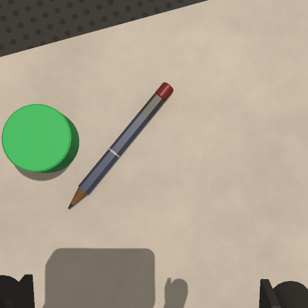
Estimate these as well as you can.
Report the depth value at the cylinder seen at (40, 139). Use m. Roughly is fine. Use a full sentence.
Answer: In this image, the depth of the cylinder seen at (40, 139) is roughly 0.27 metres.
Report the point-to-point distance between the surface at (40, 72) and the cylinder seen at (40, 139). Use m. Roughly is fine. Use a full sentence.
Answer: The distance separating the surface at (40, 72) and the cylinder seen at (40, 139) is roughly 0.07 metres.
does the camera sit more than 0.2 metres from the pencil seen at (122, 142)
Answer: Yes.
